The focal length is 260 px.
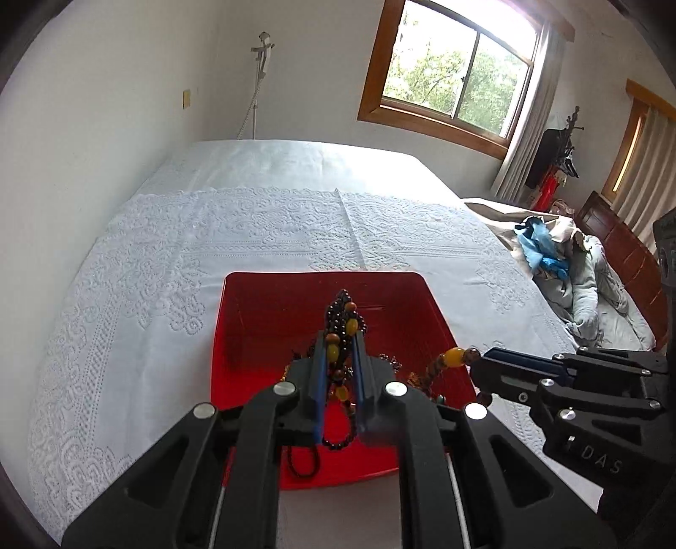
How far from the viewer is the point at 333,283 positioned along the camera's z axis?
31.7 cm

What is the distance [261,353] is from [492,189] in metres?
2.502

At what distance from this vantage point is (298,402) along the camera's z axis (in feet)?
0.252

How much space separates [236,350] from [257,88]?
148.4cm

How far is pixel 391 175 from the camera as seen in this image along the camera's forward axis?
2.509ft

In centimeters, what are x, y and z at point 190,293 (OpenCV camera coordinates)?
(-21.3, 2.1, 32.9)

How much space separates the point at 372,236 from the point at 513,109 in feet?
8.037

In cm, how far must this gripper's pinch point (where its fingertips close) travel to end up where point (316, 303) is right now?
20.0

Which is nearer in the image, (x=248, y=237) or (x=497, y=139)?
(x=248, y=237)

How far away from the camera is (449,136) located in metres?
1.701

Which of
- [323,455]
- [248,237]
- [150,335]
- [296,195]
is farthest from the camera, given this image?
[296,195]

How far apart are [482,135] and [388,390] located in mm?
2480

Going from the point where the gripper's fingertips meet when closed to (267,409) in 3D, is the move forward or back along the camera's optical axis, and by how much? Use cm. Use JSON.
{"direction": "back", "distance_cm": 6.2}

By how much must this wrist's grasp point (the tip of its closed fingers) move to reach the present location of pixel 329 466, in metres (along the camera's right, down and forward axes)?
(-0.010, 0.151, 0.079)

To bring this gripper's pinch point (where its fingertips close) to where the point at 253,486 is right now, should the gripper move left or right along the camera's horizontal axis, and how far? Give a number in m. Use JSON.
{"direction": "left", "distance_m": 0.019}

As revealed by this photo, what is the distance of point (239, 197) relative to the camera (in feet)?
1.718

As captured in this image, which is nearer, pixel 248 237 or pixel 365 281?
pixel 365 281

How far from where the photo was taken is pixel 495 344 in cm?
34.9

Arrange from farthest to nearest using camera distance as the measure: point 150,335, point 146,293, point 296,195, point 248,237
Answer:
point 296,195, point 248,237, point 146,293, point 150,335

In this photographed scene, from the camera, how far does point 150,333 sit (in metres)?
0.270

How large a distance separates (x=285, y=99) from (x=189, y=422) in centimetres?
166.9

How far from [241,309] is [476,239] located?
55.4cm

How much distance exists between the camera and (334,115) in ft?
4.747

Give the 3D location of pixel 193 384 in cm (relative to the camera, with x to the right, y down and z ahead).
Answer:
(-16.4, 11.8, 24.2)

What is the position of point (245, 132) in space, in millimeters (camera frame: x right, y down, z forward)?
(-559, -869, 1305)

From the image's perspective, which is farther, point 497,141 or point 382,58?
point 497,141

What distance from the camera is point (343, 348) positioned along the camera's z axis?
0.114 m
